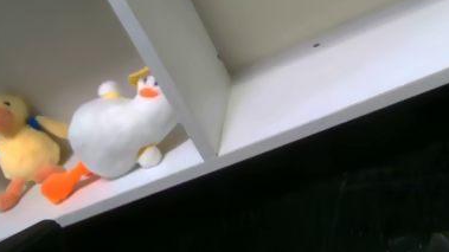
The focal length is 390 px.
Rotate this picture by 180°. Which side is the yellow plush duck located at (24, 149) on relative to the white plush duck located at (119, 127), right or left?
right
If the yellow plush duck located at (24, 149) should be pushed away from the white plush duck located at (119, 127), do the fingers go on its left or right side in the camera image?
right
